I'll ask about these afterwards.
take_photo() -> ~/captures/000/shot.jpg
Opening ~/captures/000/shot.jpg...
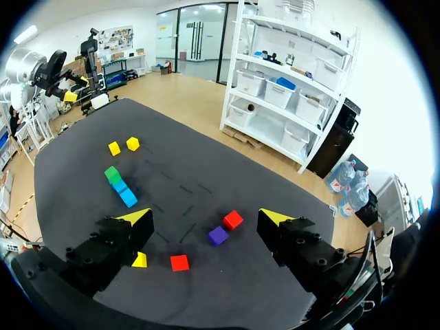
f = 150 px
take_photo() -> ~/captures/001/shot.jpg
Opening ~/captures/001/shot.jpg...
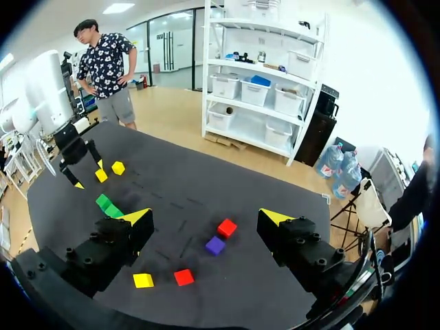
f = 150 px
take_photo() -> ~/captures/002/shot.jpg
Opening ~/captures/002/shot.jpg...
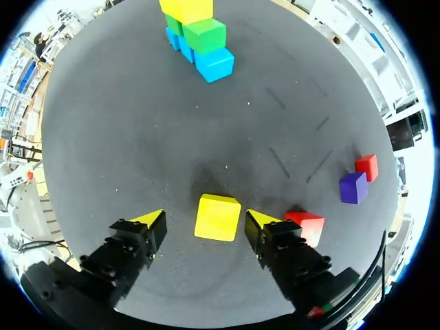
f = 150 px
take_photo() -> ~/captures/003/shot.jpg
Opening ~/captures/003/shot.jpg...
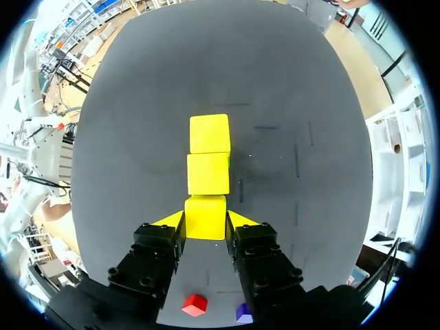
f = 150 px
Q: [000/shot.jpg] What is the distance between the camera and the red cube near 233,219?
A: ~11.3 inches
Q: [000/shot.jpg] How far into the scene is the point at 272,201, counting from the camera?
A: ~14.1 inches
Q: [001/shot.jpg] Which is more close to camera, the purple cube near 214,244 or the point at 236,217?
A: The purple cube near 214,244
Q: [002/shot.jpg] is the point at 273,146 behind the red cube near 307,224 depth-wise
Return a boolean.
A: True
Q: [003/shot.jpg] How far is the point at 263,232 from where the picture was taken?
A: ~2.8 inches
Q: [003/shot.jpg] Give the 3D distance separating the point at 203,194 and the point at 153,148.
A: ~5.5 inches
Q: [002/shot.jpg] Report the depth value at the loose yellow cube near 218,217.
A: ~3.7 inches
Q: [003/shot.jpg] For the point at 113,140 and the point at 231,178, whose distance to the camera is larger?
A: The point at 113,140
